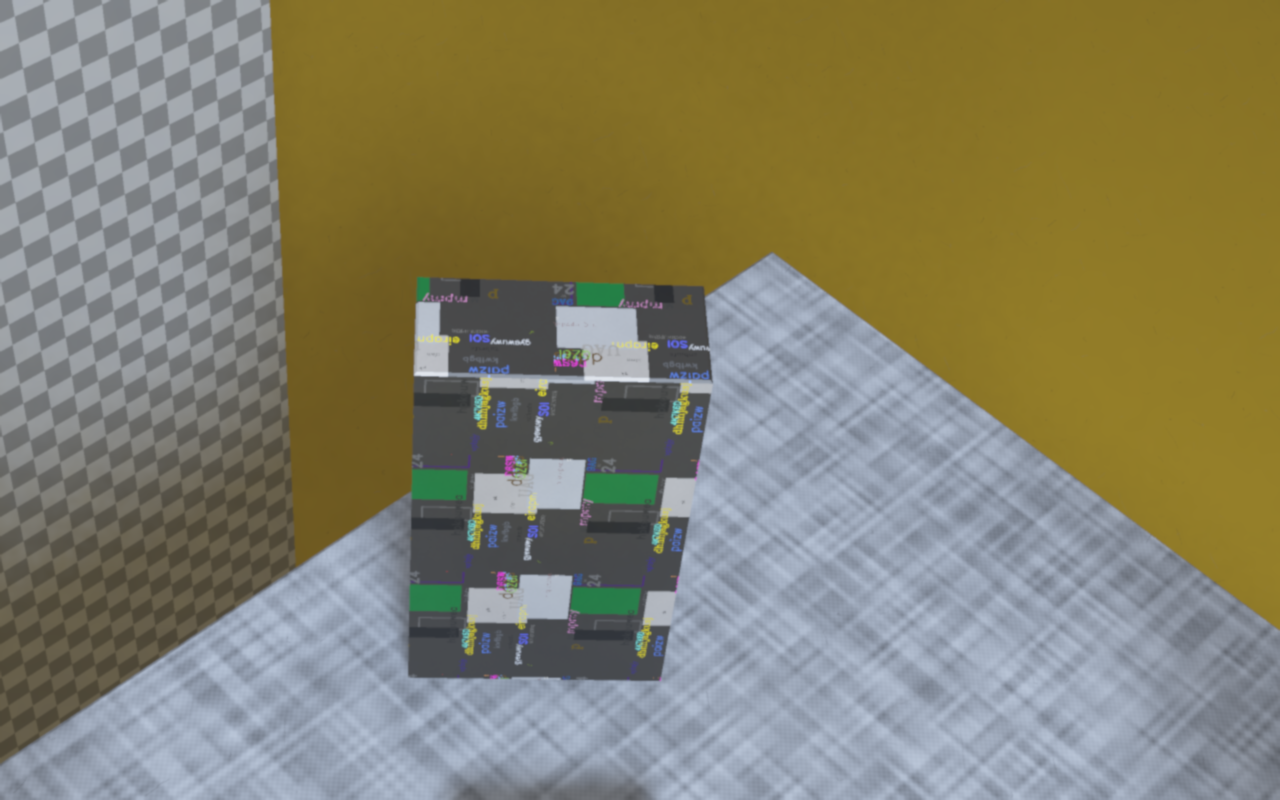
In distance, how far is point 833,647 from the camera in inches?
30.22

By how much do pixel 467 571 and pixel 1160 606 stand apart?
270mm

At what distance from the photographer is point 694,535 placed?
79.6 cm

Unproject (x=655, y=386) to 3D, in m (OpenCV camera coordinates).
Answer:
(0.005, -0.004, 0.633)

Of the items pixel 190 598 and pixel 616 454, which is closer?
pixel 616 454

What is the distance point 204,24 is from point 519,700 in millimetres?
505

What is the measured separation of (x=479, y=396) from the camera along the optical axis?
0.633 metres

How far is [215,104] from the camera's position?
114.7 cm

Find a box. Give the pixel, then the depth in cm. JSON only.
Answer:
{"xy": [552, 475], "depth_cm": 66.2}

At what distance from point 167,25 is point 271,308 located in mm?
251

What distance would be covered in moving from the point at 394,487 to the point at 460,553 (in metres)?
1.145

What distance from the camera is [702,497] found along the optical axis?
0.808 m

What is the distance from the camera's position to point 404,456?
1847 mm

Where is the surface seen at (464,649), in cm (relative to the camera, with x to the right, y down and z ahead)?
(-6.0, 8.6, 73.0)

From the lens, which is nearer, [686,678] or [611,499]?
[611,499]

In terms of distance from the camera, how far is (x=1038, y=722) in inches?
29.69

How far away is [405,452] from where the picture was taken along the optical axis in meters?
1.850

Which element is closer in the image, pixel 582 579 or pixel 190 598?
pixel 582 579
